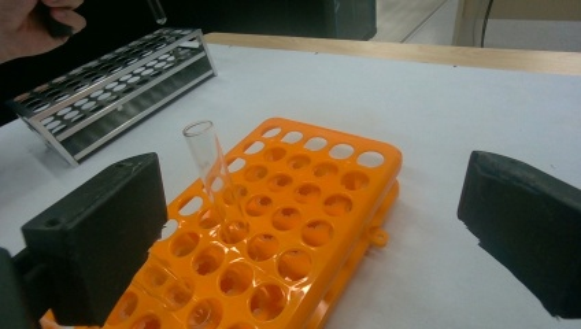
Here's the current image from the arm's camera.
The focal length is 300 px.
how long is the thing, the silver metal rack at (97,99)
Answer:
Approximately 24.0 centimeters
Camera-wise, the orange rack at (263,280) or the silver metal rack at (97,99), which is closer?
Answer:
The orange rack
